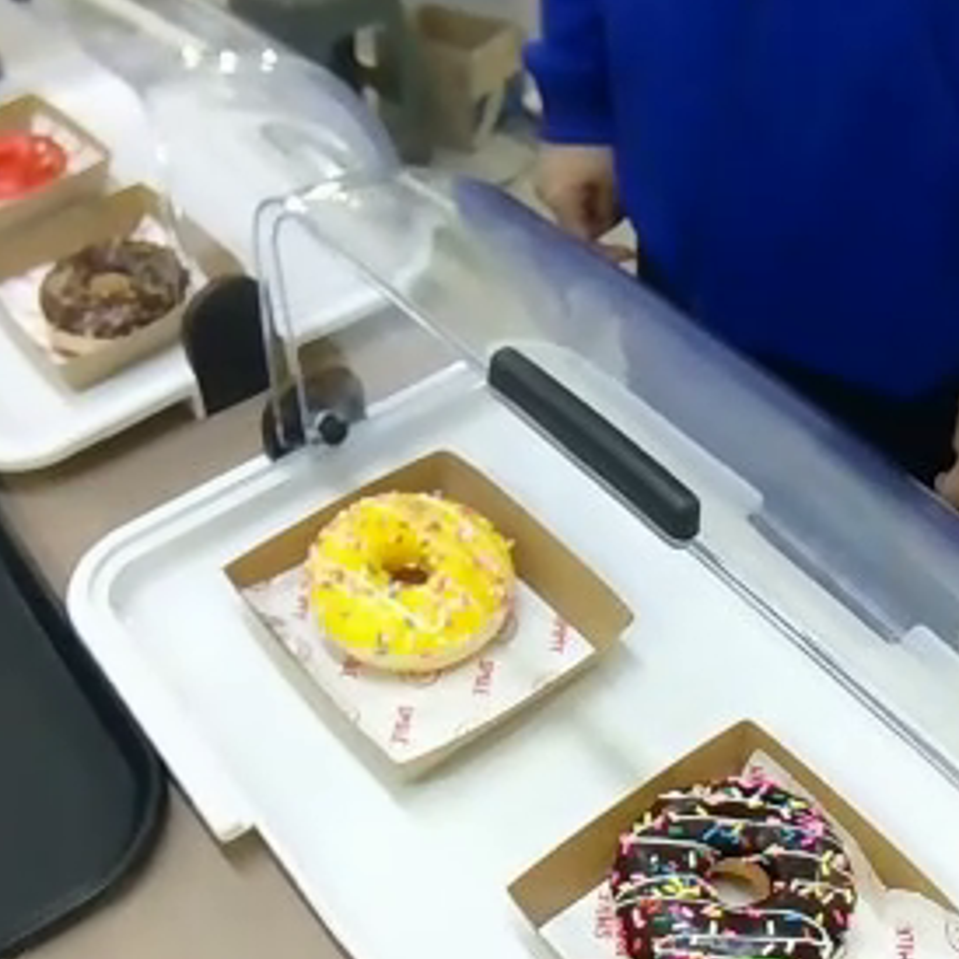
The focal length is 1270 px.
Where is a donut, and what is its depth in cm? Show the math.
Position in the image: (750, 831)
Opposite edges: (610, 898), (850, 871)
Apparent size = sqrt((850 - 610)**2 + (898 - 871)**2) = 242 px
True size ~ 9.1 cm
Distance = focal length * true size / apparent size = 1270 * 9.1 / 242 = 47.8 cm
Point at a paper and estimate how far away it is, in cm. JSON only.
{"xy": [908, 957], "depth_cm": 44.4}
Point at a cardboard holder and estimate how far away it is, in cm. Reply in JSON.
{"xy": [551, 568], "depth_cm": 57.5}
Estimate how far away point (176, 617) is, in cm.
58.7
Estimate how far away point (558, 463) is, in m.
0.647
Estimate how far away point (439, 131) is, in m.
2.705
